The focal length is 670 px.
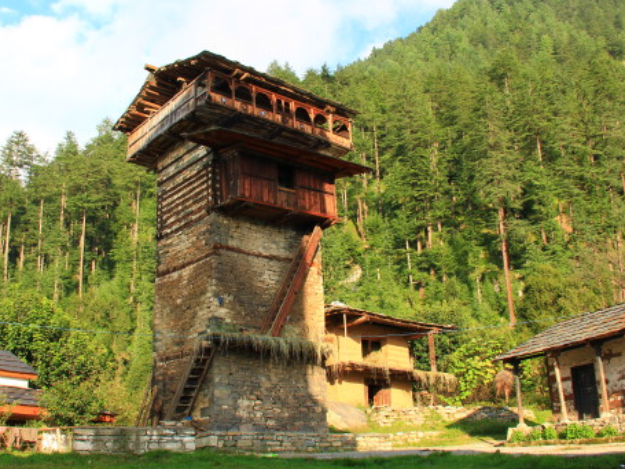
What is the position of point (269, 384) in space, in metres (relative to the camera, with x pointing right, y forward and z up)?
(-1.28, 20.08, -4.48)

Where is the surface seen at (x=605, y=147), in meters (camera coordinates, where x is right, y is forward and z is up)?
(22.48, 52.37, 6.66)

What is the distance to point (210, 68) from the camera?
21.5 meters

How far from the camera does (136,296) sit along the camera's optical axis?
49806 mm

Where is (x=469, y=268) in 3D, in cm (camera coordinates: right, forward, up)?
(1048, 4540, -230)

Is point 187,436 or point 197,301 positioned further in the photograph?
point 197,301

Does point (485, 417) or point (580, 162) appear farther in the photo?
point (580, 162)

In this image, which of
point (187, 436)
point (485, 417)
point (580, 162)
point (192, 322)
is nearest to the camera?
point (187, 436)

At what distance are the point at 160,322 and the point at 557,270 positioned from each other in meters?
26.4

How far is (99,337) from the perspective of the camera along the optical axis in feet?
145

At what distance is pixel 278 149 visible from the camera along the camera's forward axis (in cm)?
2129

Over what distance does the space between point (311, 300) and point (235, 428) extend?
5255mm

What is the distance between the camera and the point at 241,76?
21964 millimetres

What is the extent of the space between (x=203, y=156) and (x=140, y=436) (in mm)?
9511

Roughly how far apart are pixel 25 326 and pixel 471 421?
20.9 m

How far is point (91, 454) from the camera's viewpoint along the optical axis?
14.6m

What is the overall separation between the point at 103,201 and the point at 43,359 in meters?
27.3

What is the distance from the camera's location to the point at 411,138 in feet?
174

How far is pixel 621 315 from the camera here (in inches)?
755

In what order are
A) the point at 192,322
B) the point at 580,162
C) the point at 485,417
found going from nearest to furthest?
the point at 192,322
the point at 485,417
the point at 580,162

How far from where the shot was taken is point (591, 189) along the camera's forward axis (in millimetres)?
49398

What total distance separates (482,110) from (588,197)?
9.96 m

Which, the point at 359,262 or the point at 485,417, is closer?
the point at 485,417
